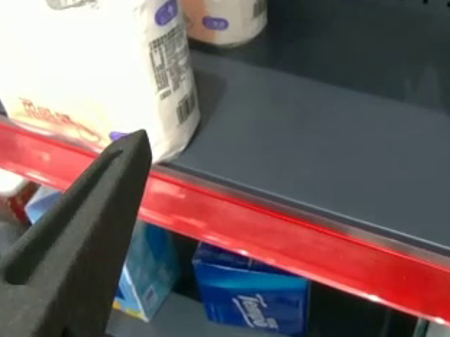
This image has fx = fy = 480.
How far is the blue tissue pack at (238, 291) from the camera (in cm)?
57.9
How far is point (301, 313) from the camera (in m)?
0.574
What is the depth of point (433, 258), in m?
0.278
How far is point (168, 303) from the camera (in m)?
0.672
